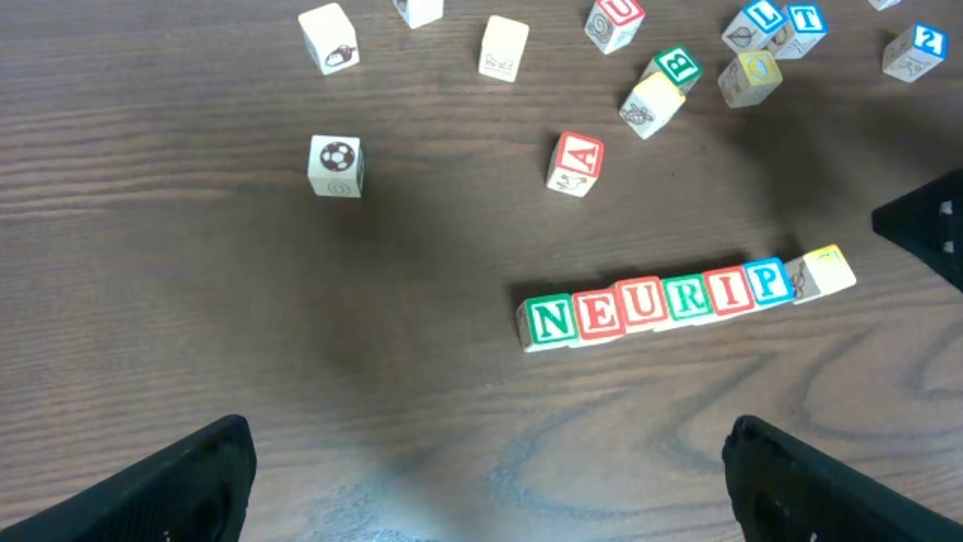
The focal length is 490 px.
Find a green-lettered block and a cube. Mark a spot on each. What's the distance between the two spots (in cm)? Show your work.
Green-lettered block: pixel (546, 315), depth ≈ 29.7 cm
Cube: pixel (336, 160), depth ≈ 30.8 cm
Difference in the image plane ≈ 16.3 cm
Depth difference = 30.8 - 29.7 = 1.1 cm
Distance = √(difference in the image plane² + depth difference²) = √(16.3² + 1.1²) = 16.3 cm
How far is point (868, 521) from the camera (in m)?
0.060
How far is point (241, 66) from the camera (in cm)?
35.4
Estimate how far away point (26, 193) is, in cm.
31.0
